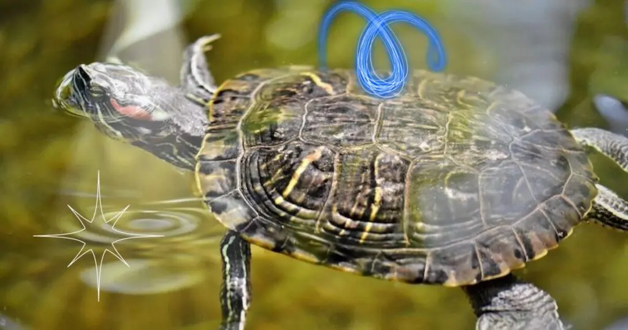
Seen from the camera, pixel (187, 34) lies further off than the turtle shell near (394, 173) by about 105 mm.
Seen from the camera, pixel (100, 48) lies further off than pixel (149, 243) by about 67 mm.
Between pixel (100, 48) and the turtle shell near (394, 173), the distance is 211 mm.
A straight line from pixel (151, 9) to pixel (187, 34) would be 26 mm long.
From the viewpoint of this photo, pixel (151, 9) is 437 mm away.
